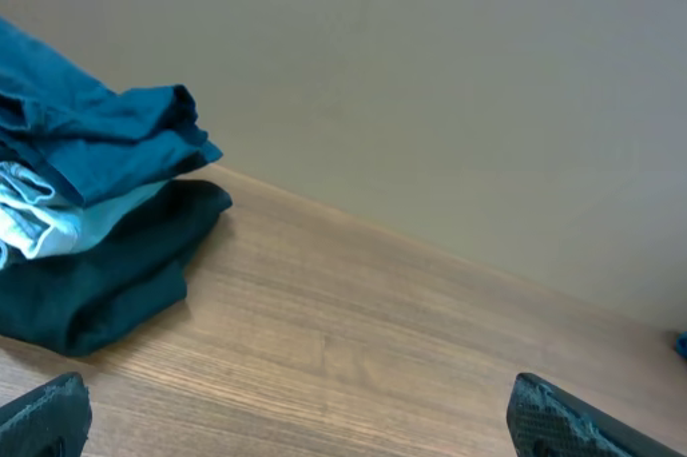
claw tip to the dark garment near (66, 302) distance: 210 mm.
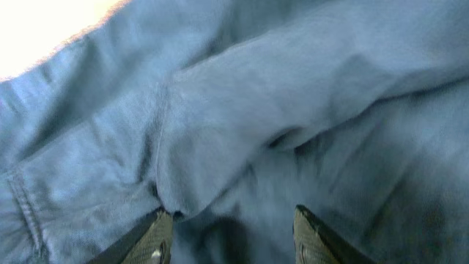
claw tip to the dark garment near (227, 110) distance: 47 mm.
